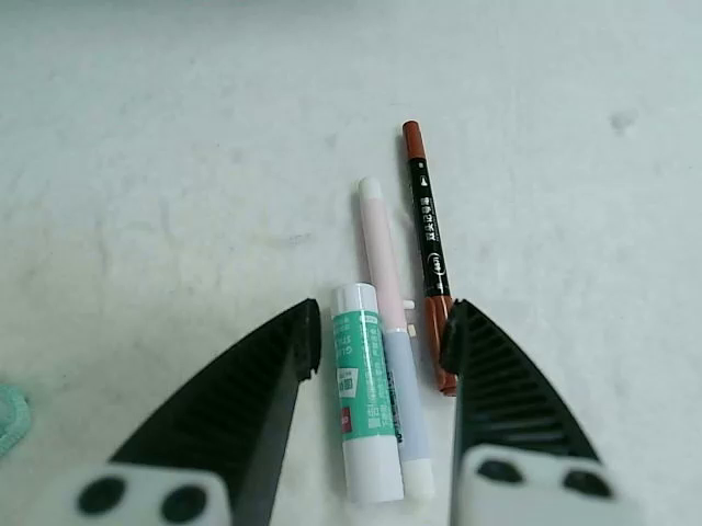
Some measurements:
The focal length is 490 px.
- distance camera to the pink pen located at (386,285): 25.1 centimetres
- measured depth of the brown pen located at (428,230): 27.4 centimetres
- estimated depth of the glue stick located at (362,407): 21.2 centimetres
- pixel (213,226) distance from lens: 26.5 centimetres
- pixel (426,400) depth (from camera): 23.4 centimetres
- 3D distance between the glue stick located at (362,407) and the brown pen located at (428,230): 10.7 centimetres
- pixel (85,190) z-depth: 26.5 centimetres
